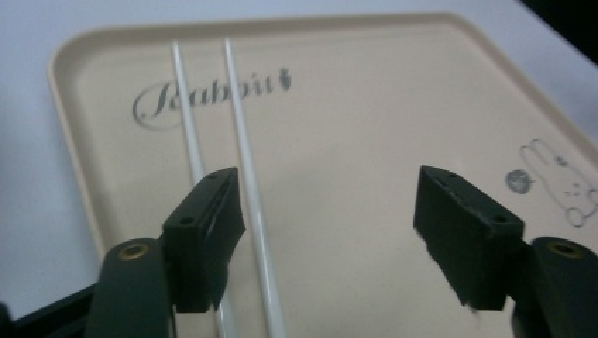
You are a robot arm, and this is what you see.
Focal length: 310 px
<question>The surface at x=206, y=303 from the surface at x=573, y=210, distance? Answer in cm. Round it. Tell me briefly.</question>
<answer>Close to 29 cm.</answer>
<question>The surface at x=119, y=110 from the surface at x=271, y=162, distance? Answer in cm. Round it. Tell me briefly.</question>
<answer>Close to 8 cm.</answer>
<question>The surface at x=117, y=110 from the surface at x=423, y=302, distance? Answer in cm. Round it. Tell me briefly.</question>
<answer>Close to 18 cm.</answer>
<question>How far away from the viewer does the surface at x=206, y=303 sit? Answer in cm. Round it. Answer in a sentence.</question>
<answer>It's about 7 cm away.</answer>
